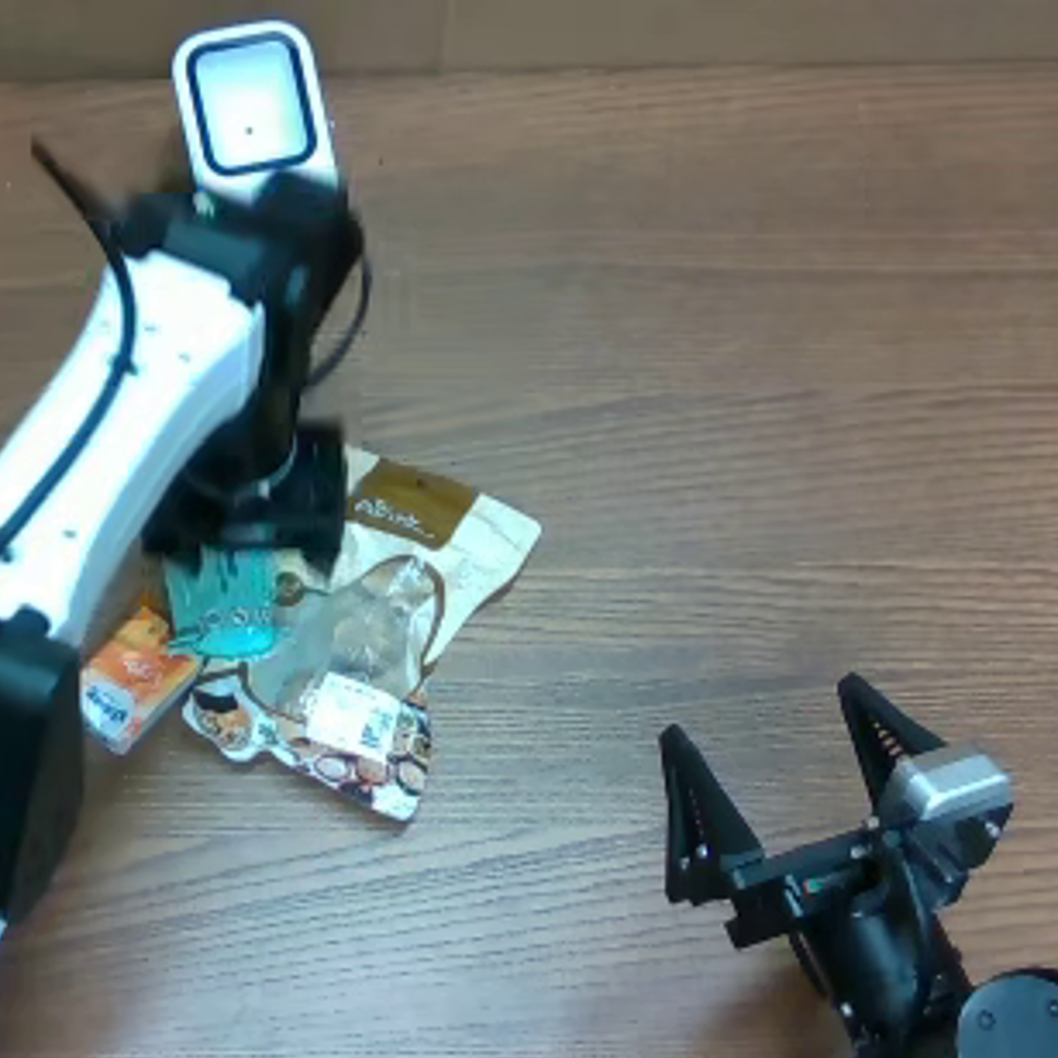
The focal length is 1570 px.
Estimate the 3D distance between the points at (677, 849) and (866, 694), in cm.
11.8
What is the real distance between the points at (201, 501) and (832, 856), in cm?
33.4
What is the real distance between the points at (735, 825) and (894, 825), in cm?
11.6
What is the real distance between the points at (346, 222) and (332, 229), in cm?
1.1
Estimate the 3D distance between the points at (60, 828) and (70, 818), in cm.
1.0
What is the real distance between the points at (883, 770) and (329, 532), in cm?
29.2
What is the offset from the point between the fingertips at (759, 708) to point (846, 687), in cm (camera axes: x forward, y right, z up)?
1.2, 4.5, 0.9
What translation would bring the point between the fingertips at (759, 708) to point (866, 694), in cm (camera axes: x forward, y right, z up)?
-0.3, 5.0, 0.7
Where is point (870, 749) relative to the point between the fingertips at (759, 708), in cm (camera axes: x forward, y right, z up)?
0.9, 5.6, -2.0
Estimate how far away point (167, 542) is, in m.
0.800
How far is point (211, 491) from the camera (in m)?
0.757
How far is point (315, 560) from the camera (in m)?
0.797
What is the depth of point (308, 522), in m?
0.770
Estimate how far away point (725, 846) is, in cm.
68.0
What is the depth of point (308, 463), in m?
0.786
